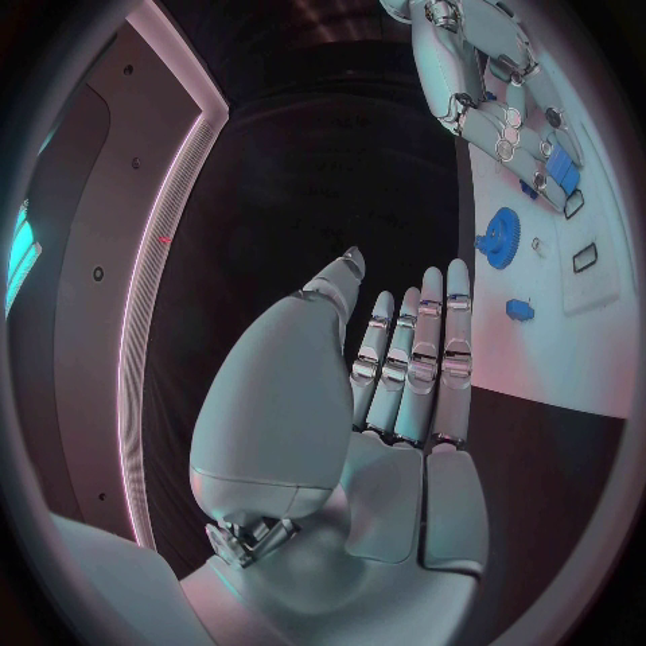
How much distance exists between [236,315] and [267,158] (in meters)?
0.753

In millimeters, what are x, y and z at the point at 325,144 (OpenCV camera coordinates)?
(-5, -733, 763)

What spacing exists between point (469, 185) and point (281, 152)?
0.973m

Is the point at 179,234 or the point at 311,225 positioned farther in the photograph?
the point at 179,234

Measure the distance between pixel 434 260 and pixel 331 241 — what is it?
0.390 m

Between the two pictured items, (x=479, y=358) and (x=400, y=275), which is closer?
(x=479, y=358)

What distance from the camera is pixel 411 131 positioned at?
652 mm

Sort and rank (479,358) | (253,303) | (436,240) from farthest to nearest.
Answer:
(253,303) → (436,240) → (479,358)

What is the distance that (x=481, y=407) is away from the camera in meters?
0.176

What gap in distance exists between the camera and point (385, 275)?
61.3 cm

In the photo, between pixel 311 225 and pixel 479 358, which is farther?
pixel 311 225

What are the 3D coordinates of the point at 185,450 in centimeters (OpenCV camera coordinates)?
(-86.9, 62.8, 81.8)

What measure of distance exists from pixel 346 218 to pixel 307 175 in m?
0.300

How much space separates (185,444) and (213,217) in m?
1.146

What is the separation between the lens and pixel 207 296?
861 mm

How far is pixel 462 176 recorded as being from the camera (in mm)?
251

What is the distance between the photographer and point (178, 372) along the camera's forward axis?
0.892 meters

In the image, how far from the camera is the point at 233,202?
892 millimetres

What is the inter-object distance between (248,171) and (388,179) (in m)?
0.809

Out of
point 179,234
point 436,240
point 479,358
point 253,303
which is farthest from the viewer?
point 179,234

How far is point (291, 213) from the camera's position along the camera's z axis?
76.0 cm

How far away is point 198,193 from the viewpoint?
40.76 inches

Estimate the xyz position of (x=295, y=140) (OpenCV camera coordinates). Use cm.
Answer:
(-17.2, -82.8, 82.5)
